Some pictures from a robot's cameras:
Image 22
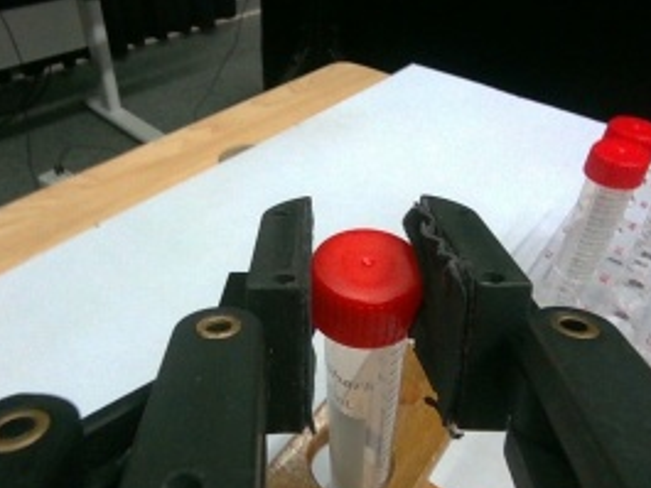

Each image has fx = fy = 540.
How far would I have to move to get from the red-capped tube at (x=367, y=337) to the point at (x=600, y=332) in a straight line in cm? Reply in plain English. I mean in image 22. Looks like 3.3cm.
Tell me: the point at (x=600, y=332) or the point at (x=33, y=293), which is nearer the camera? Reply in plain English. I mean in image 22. That's the point at (x=600, y=332).
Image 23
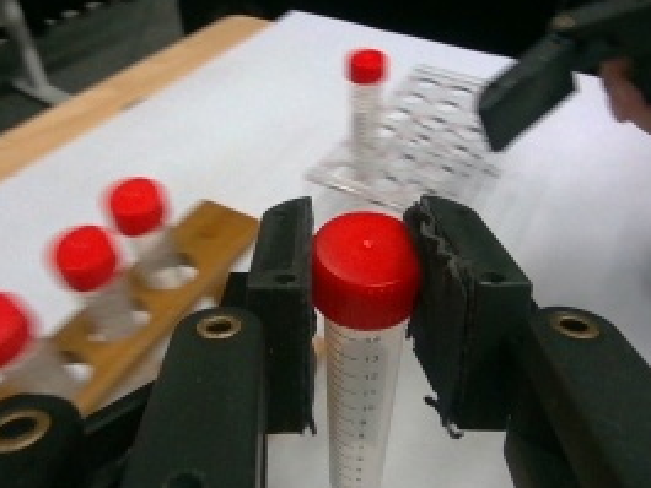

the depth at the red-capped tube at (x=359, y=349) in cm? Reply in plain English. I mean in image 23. It's roughly 9.2cm from the lens.
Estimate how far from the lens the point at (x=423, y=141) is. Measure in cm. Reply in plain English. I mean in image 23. The camera is 32.5cm from the point at (x=423, y=141).
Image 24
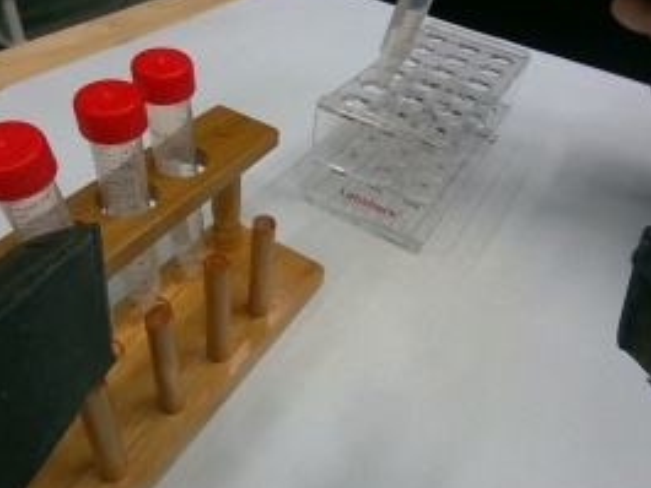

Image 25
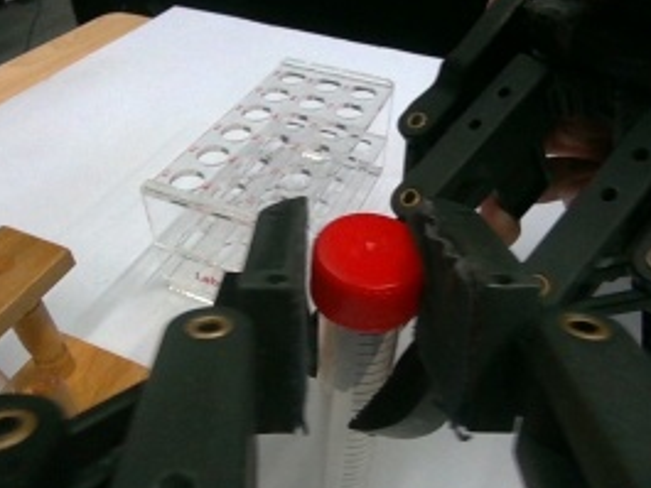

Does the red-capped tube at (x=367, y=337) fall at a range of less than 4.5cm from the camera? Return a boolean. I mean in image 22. False
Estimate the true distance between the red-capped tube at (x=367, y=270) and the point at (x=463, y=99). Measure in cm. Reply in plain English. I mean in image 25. Approximately 6.8cm.
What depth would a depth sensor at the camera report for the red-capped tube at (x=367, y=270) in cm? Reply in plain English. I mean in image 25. The camera is 8.9cm from the red-capped tube at (x=367, y=270).
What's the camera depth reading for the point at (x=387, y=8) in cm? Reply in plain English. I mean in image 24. It's about 59.4cm away.
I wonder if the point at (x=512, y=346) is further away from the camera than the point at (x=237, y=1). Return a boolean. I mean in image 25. False
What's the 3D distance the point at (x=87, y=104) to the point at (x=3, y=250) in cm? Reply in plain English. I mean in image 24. roughly 5.7cm
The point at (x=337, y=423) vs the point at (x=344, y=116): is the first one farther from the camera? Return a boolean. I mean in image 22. False
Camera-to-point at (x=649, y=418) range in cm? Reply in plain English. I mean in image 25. Its depth is about 5.5cm.
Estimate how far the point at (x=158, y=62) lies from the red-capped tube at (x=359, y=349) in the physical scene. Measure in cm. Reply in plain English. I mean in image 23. Straight line: 59.1cm.
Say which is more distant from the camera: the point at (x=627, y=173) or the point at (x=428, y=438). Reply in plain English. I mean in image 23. Looks like the point at (x=627, y=173).
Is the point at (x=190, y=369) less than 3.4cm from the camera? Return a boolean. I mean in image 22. False
